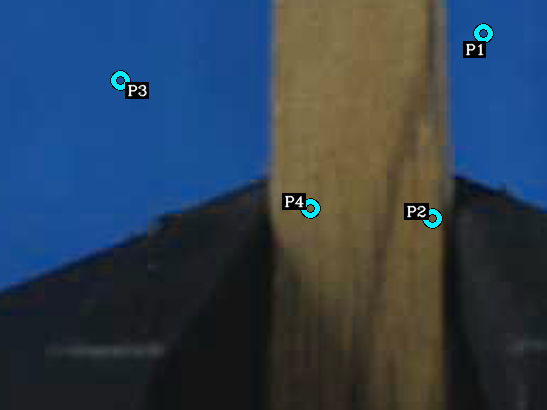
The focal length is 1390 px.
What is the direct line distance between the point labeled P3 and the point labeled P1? Approximately 80 mm
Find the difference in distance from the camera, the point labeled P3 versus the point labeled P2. Approximately 183 mm
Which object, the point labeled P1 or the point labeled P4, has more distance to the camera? The point labeled P1
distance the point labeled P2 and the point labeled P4 Approximately 11 mm
